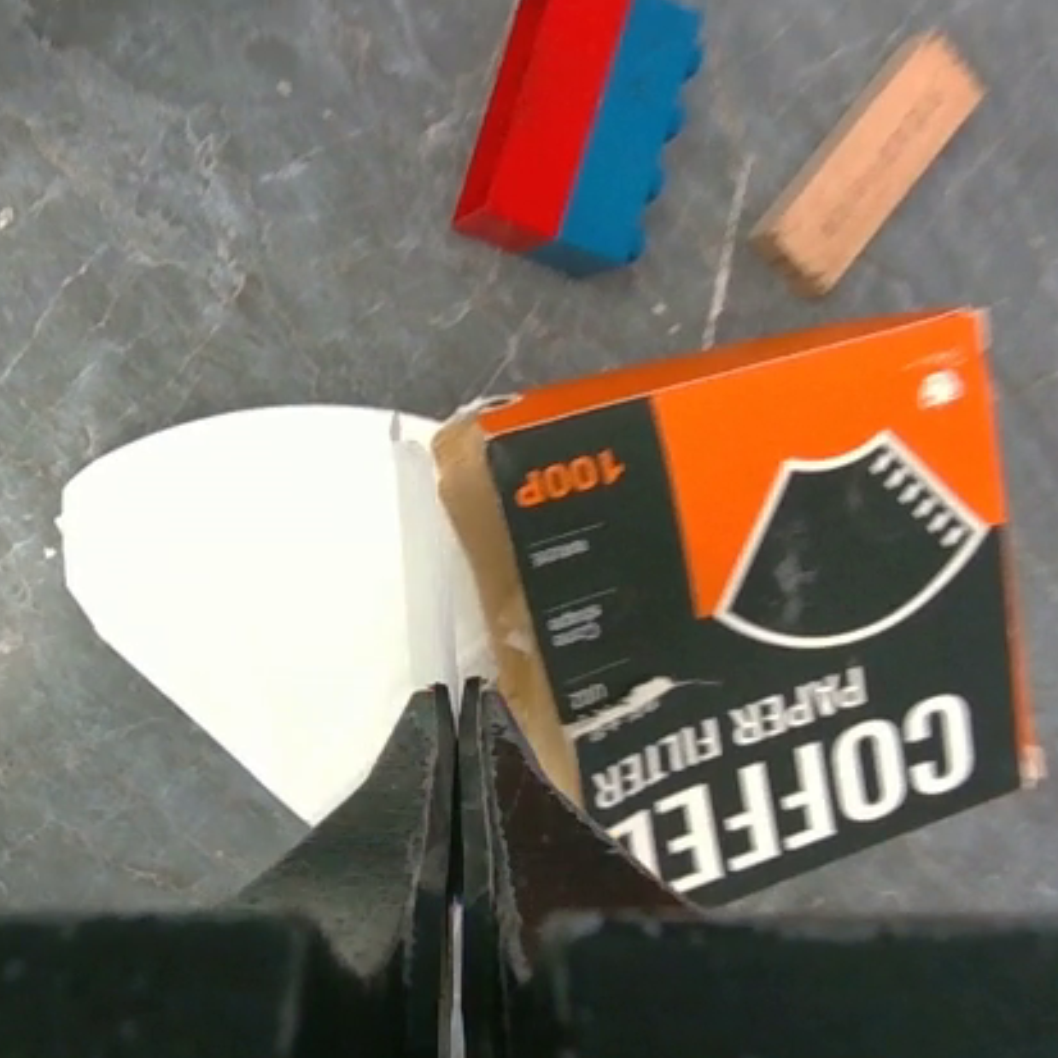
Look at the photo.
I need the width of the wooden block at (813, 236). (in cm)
Something like 2.6 centimeters.
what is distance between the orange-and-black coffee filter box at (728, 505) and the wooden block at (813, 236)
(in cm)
Roughly 9.2 centimeters in a straight line.
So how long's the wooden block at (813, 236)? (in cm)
I make the wooden block at (813, 236) about 7.8 centimeters.
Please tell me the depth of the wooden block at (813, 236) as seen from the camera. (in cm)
The depth is 30.2 centimeters.
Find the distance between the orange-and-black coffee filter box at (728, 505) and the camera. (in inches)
I'd estimate 10.3 inches.
